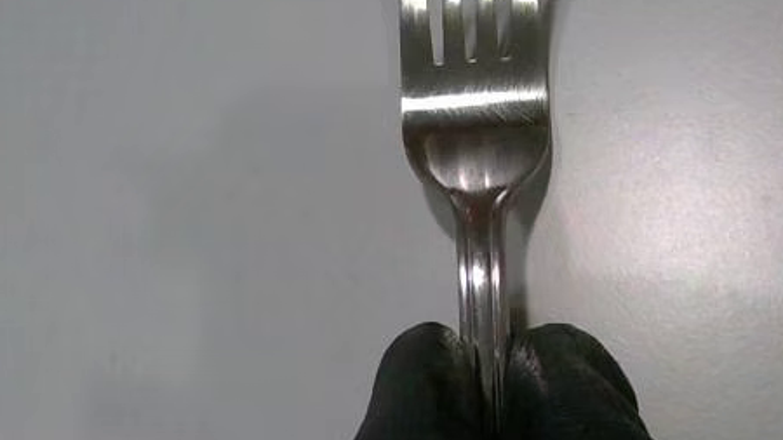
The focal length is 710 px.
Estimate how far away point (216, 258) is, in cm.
12.9
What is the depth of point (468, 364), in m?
0.089
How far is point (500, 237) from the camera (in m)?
0.104
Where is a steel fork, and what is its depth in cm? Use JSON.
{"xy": [474, 98], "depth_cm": 10.6}
